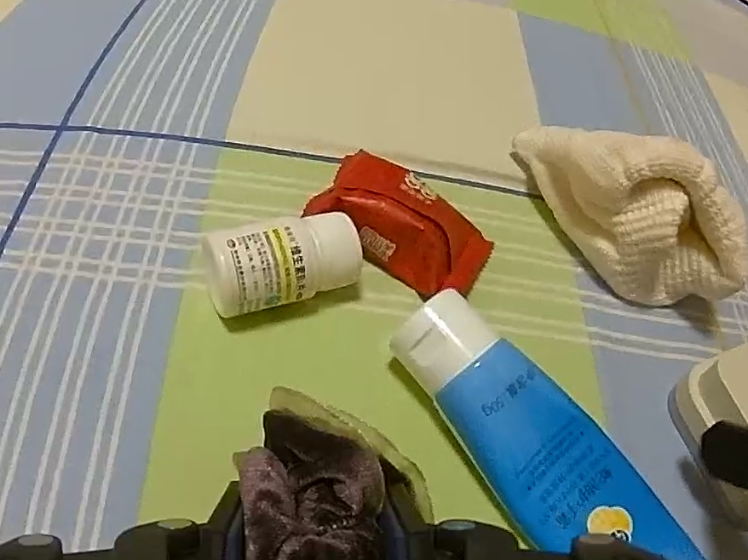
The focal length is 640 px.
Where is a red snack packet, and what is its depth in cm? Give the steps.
Position in the image: (414, 233)
Edges: (334, 177), (476, 277)
Apparent span = √((476 − 334)² + (277 − 177)²) = 174 px
Physical span ≈ 6.3 cm
Depth = focal length × physical span / apparent span = 640 × 6.3 / 174 = 23.2 cm
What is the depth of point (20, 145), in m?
0.24
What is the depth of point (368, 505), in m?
0.14
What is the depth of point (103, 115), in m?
0.26
